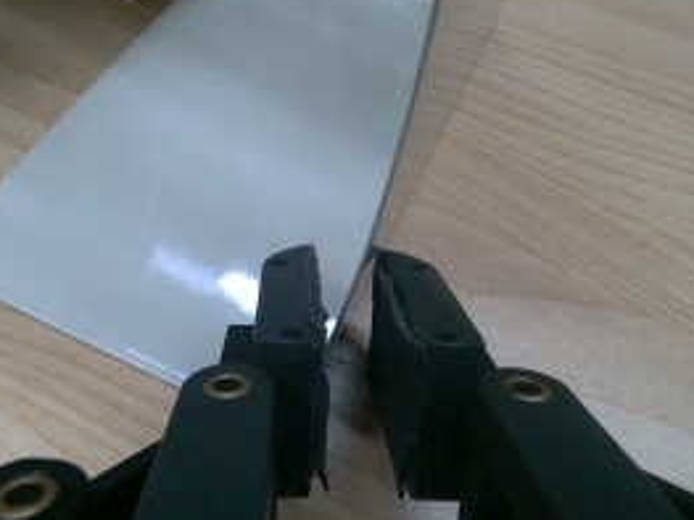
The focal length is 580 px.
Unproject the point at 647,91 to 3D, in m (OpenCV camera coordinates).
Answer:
(0.081, -0.046, 0.164)

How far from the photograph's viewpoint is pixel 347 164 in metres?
0.139

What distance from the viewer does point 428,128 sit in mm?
140

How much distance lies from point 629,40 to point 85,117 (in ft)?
0.505

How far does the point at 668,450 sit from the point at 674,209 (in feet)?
0.194

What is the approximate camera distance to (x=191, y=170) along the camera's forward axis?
0.135 metres

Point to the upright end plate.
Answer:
(399, 162)

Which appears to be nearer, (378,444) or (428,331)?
(428,331)

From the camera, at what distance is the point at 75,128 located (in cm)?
13.9

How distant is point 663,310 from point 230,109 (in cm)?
11.0

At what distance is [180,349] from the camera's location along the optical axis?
11.0cm

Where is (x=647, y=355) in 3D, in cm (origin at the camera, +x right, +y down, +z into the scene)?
(6.0, 1.9, 12.0)

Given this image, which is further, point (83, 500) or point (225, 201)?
point (225, 201)

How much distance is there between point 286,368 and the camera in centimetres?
7.1

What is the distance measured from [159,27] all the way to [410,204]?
0.091 m

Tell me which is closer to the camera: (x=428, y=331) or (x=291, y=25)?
(x=428, y=331)

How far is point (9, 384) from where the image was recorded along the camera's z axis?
103 millimetres

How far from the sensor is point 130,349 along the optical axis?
10.9 centimetres
